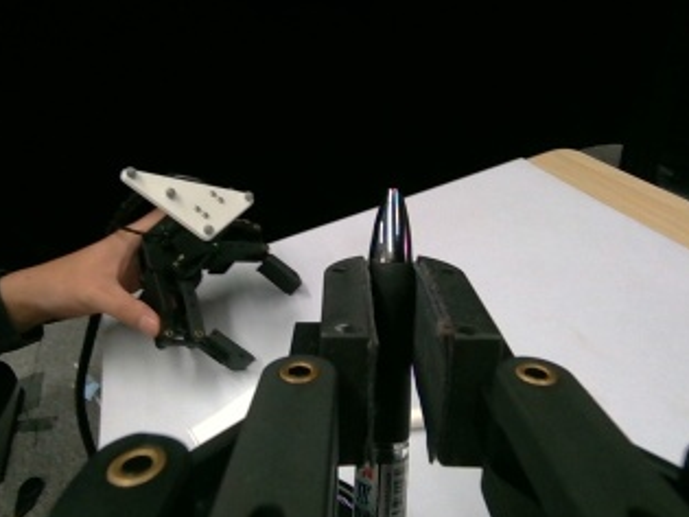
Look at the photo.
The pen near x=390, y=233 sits 11.4 cm from the camera.
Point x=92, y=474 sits 5.3 cm from the camera.
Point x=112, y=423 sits 35.0 cm from the camera.
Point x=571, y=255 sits 41.7 cm from the camera.
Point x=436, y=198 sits 52.4 cm from the camera.
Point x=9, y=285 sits 35.4 cm from the camera.
